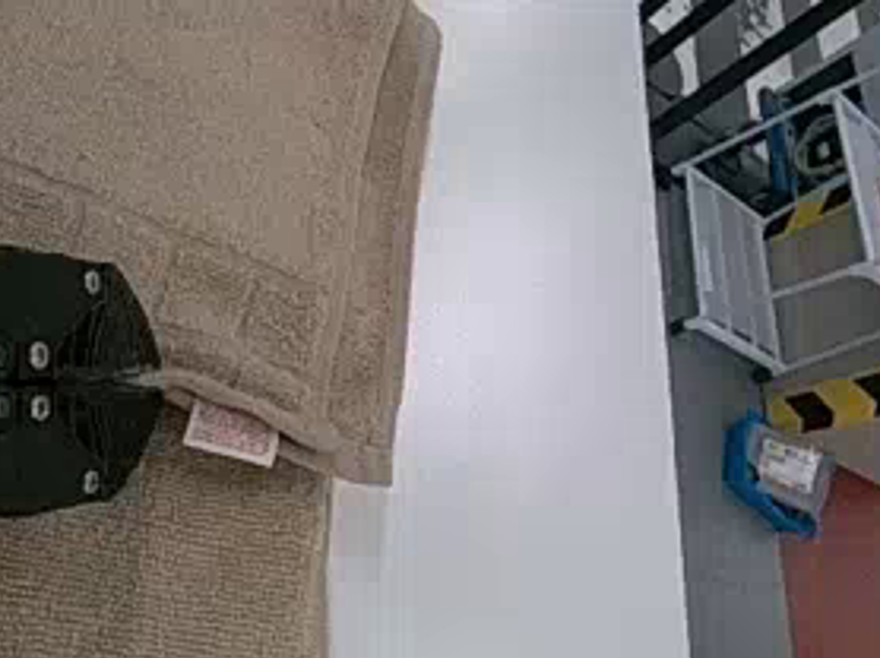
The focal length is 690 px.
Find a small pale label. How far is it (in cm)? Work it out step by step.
Location: (229, 434)
Edges: (187, 422), (275, 446)
Size in pixels = sqrt((275 - 187)^2 + (446 - 422)^2) = 91 px
Physical size: about 2.8 cm
Distance from the camera = focal length * physical size / size in pixels = 690 * 2.8 / 91 = 21.2 cm
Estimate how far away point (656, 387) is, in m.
0.36
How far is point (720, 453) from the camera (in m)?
1.82
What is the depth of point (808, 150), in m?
2.20
